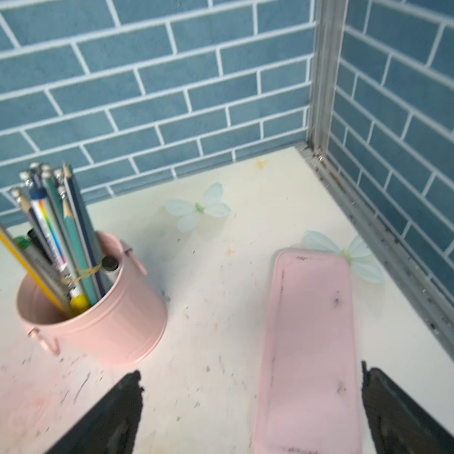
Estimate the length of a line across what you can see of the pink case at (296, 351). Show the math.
Real size ≈ 9.1 cm
Edge pixels: (263, 351), (356, 351)
Size in pixels = 356 − 263 = 93 px
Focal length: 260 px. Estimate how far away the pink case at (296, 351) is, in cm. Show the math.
Distance = focal length × real size / size in pixels = 260 × 9.1 / 93 = 25.4 cm
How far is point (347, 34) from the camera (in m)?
0.380
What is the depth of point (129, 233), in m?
0.421
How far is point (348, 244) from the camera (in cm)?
36.2
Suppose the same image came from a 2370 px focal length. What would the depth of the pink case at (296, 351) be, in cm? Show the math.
Distance = focal length × real size / size in pixels = 2370 × 9.1 / 93 = 231.9 cm
